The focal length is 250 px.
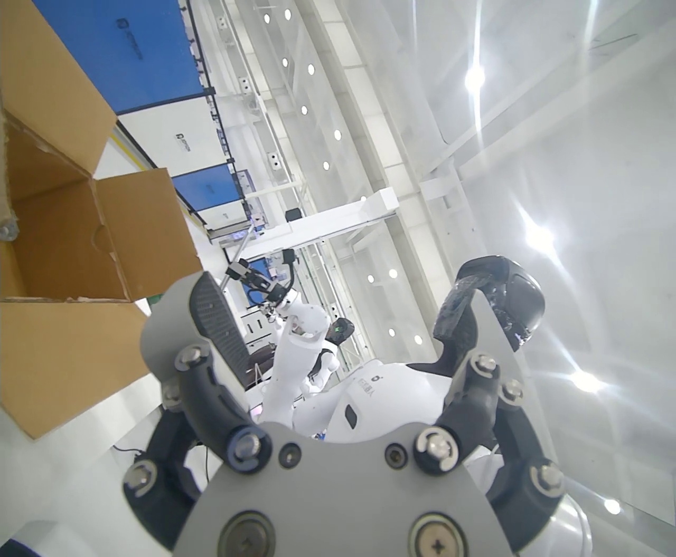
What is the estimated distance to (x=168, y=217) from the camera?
458 millimetres

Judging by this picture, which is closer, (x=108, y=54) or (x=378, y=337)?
(x=108, y=54)

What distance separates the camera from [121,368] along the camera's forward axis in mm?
260

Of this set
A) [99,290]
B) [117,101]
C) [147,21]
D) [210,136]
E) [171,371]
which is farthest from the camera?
[210,136]

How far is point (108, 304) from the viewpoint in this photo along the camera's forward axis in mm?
340

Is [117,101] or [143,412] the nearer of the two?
[143,412]

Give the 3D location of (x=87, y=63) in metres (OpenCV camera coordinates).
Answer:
(-2.114, -1.757, 1.803)

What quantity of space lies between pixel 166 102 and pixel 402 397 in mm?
3459

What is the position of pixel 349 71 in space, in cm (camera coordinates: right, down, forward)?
(7.6, -404.1, 477.5)

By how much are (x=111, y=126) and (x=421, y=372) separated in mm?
723

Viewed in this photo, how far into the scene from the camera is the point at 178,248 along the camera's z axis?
1.504 feet

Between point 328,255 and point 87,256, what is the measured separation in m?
6.995

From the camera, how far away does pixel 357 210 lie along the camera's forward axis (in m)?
5.343

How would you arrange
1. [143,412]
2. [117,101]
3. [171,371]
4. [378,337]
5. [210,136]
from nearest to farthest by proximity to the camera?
1. [171,371]
2. [143,412]
3. [117,101]
4. [210,136]
5. [378,337]

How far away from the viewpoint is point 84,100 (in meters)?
0.346

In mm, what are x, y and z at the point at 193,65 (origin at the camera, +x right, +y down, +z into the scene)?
(-1403, -1964, 2178)

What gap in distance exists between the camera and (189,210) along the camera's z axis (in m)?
4.740

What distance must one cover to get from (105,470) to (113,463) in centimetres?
6.5

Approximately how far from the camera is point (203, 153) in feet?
11.178

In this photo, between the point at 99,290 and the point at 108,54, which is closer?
the point at 99,290

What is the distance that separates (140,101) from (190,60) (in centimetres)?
70.7

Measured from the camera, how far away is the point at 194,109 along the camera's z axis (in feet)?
8.714

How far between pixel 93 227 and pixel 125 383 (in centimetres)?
32.3
